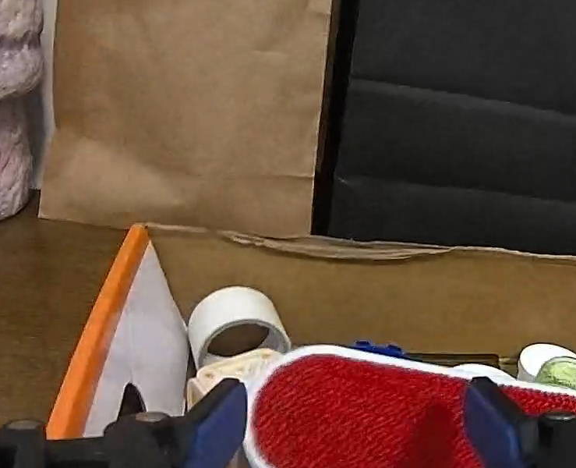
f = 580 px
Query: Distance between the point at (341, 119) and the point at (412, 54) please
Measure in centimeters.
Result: approx 6.1 centimeters
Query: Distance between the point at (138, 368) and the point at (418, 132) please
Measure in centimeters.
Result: approx 24.0 centimeters
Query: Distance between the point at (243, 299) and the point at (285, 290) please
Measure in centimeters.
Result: approx 2.5 centimeters
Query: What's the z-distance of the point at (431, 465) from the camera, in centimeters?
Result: It's 15.2 centimeters away.
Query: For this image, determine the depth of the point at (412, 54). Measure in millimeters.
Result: About 346 millimeters from the camera.
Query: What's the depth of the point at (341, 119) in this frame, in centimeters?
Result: It's 36.5 centimeters away.
